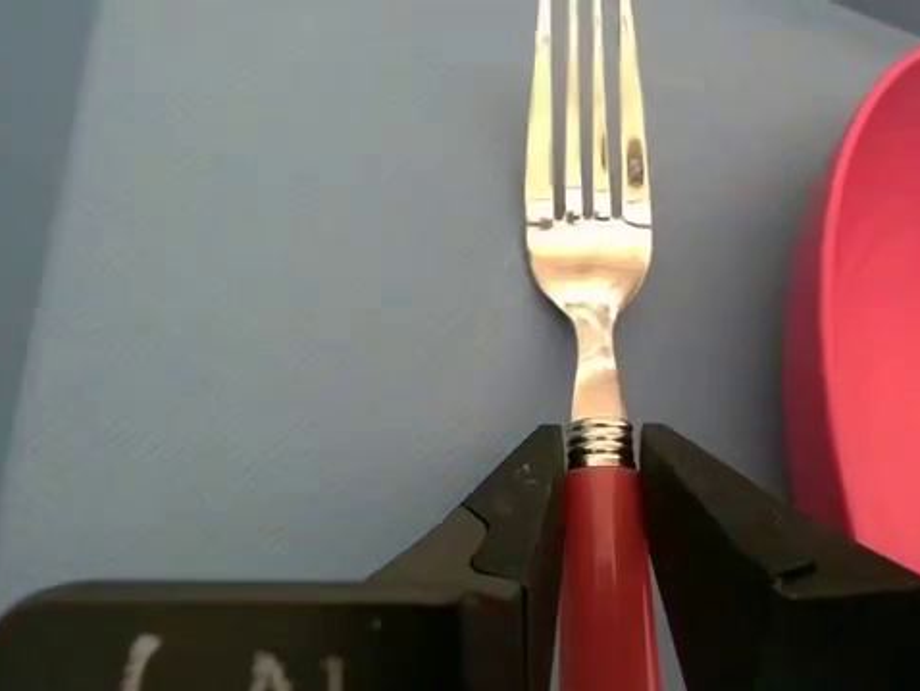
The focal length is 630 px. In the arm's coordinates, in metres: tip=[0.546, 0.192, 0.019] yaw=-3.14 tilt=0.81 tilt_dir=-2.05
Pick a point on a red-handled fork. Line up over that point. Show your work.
Red-handled fork: pixel (587, 247)
Going straight down, the gripper lands at: (597, 461)
Error right in the picture ≈ 0.000 m
Error up in the picture ≈ 0.044 m
Picture right, in the arm's axes = (cos(yaw), sin(yaw)) = (cos(-3.14), sin(-3.14)) = (-1.000, -0.002)
Picture up, in the arm's axes = (-sin(yaw), cos(yaw)) = (0.002, -1.000)
Move = error right × picture right + error up × picture up = 0.000 × (-1.000, -0.002) + 0.044 × (0.002, -1.000) = (0.000, -0.044) m
Goal = tip + move = (0.546, 0.192) + (0.000, -0.044) = (0.546, 0.148) m
Length of the move = √(0.000² + (-0.044)²) = 0.044 m
Already lined up (within 0.02 m)? 0.044 ≥ 0.02, so no
